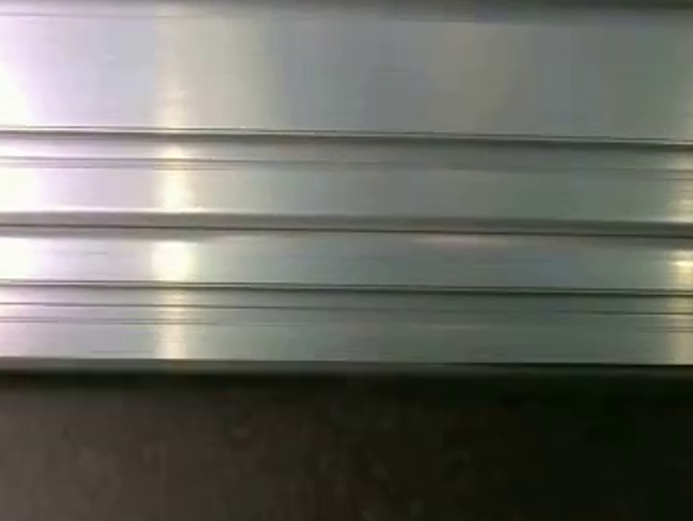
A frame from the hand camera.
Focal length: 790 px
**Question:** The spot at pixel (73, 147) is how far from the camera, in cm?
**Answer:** 25.6 cm

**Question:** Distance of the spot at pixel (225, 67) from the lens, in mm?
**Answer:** 245 mm

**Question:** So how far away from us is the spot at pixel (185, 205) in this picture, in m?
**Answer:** 0.259 m

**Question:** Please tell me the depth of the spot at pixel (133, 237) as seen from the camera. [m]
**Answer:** 0.262 m

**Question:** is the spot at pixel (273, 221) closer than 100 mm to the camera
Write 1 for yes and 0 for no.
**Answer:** 0

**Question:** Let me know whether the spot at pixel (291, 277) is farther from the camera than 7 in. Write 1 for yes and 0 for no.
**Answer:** 1

